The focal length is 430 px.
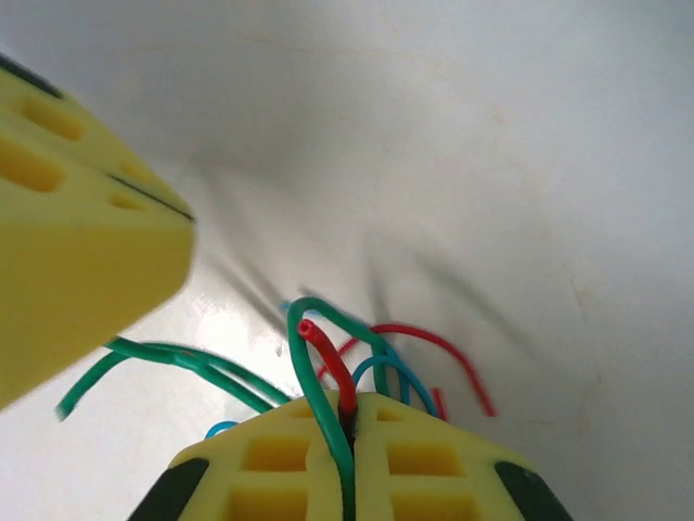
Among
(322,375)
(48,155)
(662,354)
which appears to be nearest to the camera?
(48,155)

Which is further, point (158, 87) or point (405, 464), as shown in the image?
point (158, 87)

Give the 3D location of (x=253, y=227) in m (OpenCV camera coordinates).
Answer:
(-0.025, -0.009, 0.117)

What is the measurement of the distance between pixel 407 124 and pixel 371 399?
0.214ft

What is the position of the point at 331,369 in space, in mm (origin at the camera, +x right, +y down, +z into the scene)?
(-3, 21, 81)

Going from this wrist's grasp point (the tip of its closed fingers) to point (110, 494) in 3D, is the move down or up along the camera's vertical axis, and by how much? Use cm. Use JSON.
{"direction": "down", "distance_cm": 3.9}

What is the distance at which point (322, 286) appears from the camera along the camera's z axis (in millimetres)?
110

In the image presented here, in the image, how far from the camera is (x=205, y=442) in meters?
0.069

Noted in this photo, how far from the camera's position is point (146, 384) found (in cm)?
12.7

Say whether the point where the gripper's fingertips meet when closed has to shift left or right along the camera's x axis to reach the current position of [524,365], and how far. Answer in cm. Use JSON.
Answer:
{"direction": "right", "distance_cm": 3.9}

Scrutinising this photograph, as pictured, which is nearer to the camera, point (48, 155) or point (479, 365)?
point (48, 155)

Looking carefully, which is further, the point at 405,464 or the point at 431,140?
the point at 431,140

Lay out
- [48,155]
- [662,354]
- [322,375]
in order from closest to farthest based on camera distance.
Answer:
[48,155], [662,354], [322,375]

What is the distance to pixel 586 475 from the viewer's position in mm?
91

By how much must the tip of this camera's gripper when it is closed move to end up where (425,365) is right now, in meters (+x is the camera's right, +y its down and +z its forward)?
(0.018, -0.009, 0.008)

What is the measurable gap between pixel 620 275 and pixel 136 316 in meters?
0.096

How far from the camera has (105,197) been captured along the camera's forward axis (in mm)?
64

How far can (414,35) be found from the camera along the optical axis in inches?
4.12

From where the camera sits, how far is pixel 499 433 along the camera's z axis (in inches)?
3.79

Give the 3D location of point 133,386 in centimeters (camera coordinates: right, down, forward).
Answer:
(-6.4, 3.8, 12.9)

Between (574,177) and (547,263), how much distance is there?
2.0 centimetres

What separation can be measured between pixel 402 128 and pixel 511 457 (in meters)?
0.075

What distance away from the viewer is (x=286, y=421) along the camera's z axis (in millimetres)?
76

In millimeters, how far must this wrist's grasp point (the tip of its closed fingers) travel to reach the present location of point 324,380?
18

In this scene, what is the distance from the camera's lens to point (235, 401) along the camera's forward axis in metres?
0.118

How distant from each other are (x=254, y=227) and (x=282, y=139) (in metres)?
0.025
